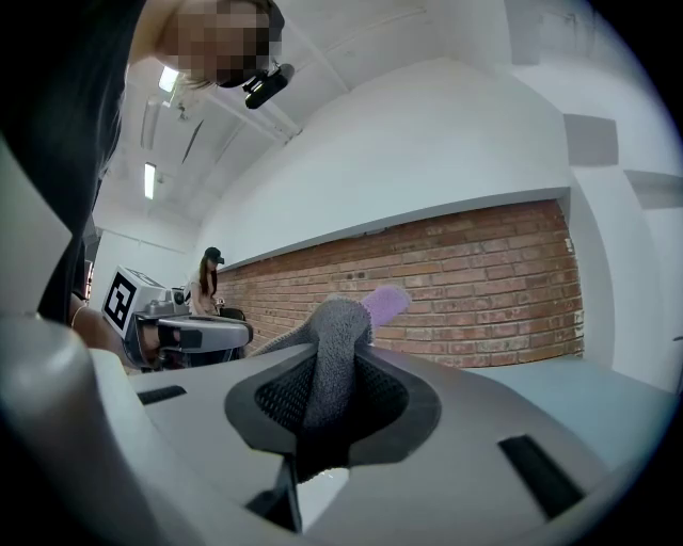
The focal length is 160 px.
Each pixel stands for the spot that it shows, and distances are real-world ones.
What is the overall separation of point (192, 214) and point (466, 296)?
5.274 m

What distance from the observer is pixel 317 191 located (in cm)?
102.3

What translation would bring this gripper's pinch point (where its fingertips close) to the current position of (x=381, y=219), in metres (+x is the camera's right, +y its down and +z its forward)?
(0.214, -0.276, 0.621)

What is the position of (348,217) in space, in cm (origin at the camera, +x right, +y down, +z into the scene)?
(5.7, -26.2, 83.2)

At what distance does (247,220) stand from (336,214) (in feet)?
4.117

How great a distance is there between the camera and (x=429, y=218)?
0.715m

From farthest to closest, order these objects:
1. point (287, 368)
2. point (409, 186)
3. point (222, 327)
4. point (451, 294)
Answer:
point (409, 186) > point (451, 294) > point (222, 327) > point (287, 368)

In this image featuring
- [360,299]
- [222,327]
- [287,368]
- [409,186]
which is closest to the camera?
[287,368]

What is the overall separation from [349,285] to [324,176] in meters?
0.751

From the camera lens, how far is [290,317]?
43.60 inches

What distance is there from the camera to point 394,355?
3.11 inches

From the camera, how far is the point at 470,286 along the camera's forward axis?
56.1 cm

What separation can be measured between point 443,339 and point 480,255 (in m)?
0.396

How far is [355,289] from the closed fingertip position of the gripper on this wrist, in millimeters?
771

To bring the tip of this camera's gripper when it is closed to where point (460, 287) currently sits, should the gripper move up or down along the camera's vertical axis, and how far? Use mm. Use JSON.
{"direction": "down", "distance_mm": 38}

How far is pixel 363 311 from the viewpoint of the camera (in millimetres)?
105

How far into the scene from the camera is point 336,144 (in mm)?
1037

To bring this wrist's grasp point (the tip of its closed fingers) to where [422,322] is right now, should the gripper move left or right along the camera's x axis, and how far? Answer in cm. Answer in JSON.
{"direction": "right", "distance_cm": 38.1}

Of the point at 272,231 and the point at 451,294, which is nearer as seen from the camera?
the point at 451,294

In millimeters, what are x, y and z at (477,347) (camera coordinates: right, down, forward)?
(567, 329, 488)

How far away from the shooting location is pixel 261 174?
5.600 feet

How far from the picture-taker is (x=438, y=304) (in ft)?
2.042

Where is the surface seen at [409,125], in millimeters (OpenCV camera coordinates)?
(425, -838, 723)

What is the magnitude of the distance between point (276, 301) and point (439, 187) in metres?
1.293

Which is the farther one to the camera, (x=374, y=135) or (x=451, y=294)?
(x=374, y=135)

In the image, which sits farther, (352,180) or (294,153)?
(294,153)

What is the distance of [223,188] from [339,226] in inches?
123.02
